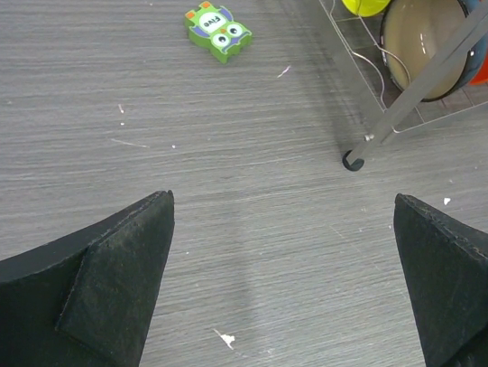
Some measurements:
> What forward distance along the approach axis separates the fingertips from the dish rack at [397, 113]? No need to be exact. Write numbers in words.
one hundred sixty-three millimetres
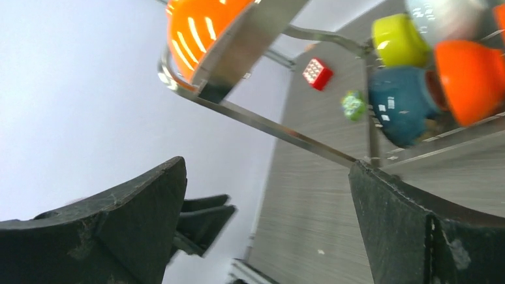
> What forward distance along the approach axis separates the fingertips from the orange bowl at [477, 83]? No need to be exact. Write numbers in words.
one hundred fifty-one millimetres
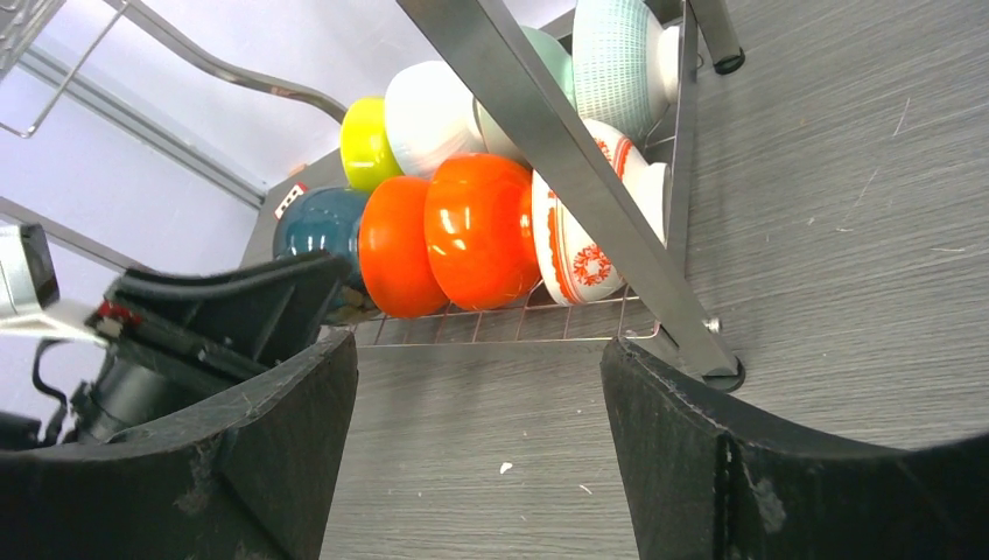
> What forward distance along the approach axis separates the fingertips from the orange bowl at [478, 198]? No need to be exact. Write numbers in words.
one hundred fifty-five millimetres
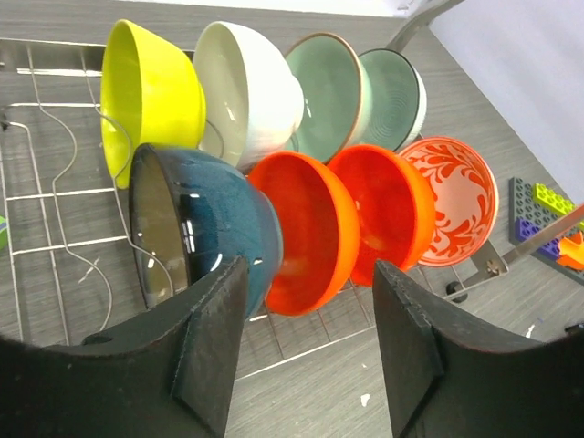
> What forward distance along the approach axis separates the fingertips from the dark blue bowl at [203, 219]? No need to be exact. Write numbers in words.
thirty-five millimetres
